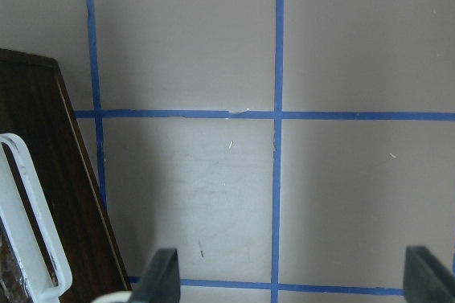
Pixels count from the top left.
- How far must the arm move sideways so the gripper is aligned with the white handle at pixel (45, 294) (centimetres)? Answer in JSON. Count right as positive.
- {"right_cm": -22}
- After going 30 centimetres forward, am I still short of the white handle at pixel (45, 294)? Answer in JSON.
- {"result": false}
